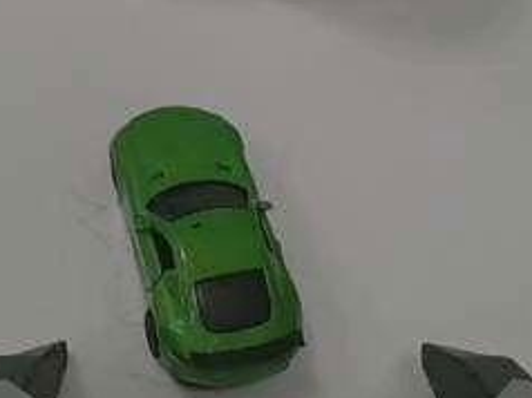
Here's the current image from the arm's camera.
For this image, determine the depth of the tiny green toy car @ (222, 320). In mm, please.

210 mm.

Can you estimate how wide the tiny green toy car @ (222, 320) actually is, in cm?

3.5 cm.

